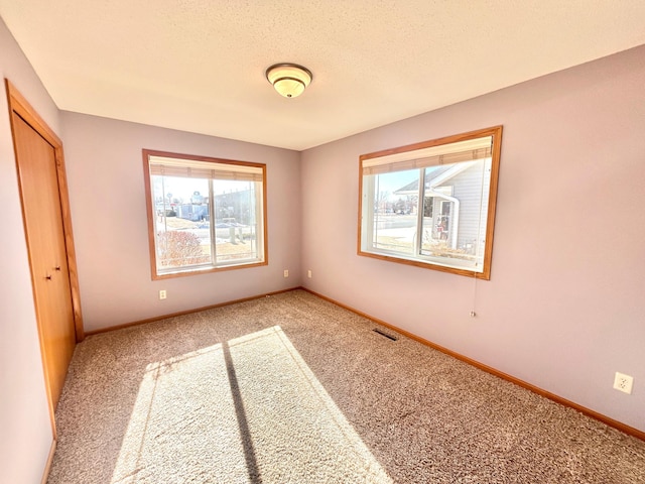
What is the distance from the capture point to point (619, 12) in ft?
4.22

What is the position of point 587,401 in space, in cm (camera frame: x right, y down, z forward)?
(181, 109, 182)

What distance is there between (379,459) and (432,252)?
6.15 feet

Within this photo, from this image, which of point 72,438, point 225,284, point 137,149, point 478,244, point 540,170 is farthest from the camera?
point 225,284

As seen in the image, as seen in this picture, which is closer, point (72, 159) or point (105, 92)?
point (105, 92)

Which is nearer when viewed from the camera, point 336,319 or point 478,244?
point 478,244

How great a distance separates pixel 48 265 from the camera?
2.02 meters

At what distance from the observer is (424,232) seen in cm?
281

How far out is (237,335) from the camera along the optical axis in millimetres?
2912

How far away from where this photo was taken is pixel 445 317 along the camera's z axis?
8.47ft

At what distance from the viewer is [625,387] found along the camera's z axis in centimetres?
168

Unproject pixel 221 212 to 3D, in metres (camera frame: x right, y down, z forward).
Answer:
(-1.40, -0.41, 3.69)

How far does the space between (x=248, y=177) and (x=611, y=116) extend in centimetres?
357

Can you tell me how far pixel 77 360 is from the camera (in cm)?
240

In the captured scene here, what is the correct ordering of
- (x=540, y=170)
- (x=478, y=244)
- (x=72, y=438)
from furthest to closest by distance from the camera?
(x=478, y=244) → (x=540, y=170) → (x=72, y=438)

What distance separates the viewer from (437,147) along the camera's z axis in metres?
2.53

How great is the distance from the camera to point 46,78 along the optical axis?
1.93 meters

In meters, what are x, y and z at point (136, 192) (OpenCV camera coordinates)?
(-2.09, -0.56, 3.00)

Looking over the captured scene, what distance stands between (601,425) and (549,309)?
0.75 m

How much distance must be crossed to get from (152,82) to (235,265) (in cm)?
238

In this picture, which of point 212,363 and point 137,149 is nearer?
point 212,363

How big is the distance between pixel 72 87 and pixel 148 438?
2.60 m

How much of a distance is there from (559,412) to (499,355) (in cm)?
48
